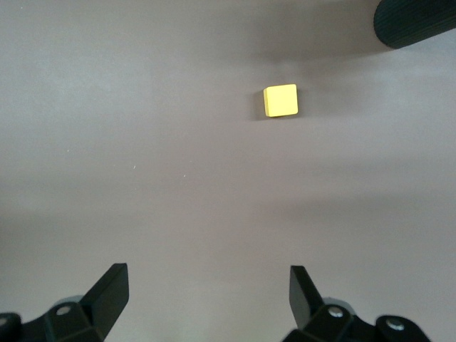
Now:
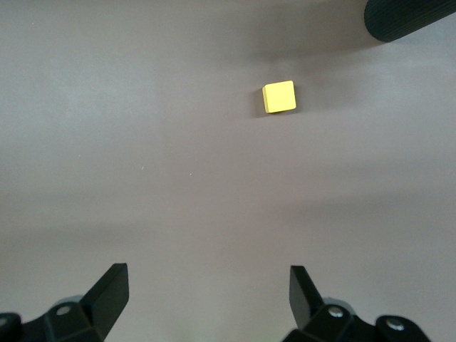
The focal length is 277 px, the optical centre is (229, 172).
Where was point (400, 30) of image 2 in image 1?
[411, 37]
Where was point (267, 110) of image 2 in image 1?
[267, 114]
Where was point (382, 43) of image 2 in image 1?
[391, 49]
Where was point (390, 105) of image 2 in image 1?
[394, 114]
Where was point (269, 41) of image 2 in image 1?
[273, 41]
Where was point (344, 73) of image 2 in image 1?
[349, 78]
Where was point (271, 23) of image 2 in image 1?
[276, 22]
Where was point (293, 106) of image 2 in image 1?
[295, 111]
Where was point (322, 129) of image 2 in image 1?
[323, 136]
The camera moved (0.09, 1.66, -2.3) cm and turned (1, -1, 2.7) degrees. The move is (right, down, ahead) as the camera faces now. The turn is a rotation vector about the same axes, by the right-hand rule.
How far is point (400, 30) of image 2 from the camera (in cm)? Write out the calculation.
Match in image 1: (411, 37)
Lens distortion: small
Corrected for the turn = (411, 37) rotated by (-1, 1, -2.7) degrees = (410, 33)
Shift in x = 410 - 400 = 10 px
Pixels from centre = 410 - 229 = 181 px
Depth = (focal length * move right - pixels from centre * move ahead) / shift = (277 * 0.09 - 181 * (-2.3)) / 10 = (24.93 - (-416.3)) / 10 = 441.23 / 10 = 44.1 cm
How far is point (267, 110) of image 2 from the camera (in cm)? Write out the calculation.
Match in image 1: (267, 114)
Lens distortion: small
Corrected for the turn = (267, 114) rotated by (-1, 1, -2.7) degrees = (269, 117)
Shift in y = 117 - 110 = 7 px, too small to triangulate
Depth by eye: about 51.4 cm
